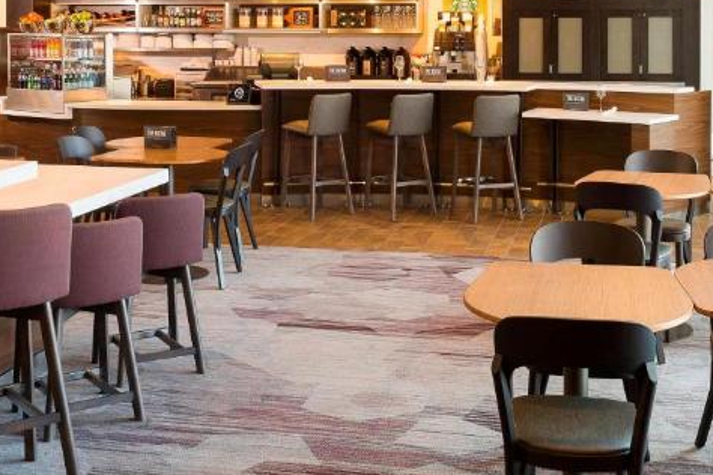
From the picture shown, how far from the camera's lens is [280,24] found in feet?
45.3

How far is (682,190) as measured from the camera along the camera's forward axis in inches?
252

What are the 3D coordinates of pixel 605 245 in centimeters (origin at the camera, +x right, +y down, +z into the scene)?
(93, 3, 469)

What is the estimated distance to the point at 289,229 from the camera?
396 inches

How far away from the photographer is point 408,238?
380 inches

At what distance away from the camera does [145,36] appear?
14299mm

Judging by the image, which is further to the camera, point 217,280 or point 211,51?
point 211,51

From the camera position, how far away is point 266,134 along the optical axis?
11.1 metres

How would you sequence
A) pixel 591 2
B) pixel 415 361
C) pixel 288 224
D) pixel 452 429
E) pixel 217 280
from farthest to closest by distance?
1. pixel 591 2
2. pixel 288 224
3. pixel 217 280
4. pixel 415 361
5. pixel 452 429

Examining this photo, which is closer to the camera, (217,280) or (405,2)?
(217,280)

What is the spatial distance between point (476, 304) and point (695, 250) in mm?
6012

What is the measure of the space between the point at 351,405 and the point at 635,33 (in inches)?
327

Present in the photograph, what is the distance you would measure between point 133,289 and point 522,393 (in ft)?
6.37

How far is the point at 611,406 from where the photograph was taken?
3.70m

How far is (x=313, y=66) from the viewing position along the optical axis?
13840 mm

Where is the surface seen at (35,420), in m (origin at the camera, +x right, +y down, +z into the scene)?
(-1.10, 0.62, 4.31)

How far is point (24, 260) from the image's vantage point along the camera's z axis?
13.3 feet

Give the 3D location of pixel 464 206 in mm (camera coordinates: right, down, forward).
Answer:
(969, -279, 11293)

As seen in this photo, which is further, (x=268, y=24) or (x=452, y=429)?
(x=268, y=24)

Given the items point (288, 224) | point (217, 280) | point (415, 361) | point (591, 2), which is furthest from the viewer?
point (591, 2)

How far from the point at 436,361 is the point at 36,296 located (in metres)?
2.47

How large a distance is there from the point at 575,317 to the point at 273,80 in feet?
27.3

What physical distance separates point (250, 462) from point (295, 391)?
36.6 inches
